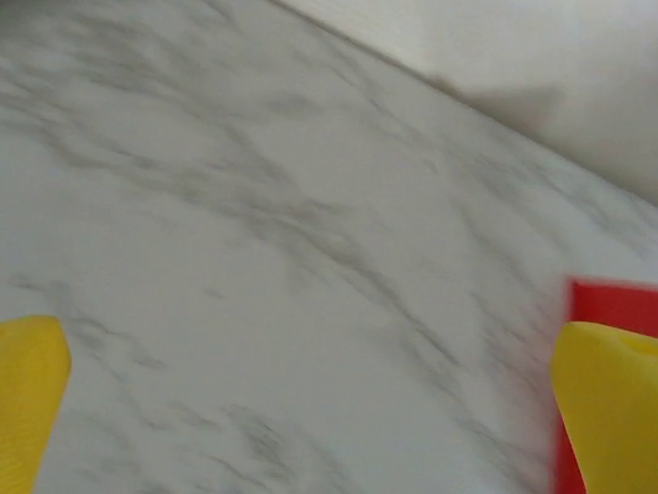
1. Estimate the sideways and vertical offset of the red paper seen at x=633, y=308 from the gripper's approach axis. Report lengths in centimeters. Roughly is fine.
Right by 20 cm, then down by 14 cm
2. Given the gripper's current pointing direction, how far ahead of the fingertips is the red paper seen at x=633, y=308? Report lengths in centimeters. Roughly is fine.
Around 16 cm
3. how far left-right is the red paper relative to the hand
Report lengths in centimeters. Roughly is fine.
Right by 20 cm
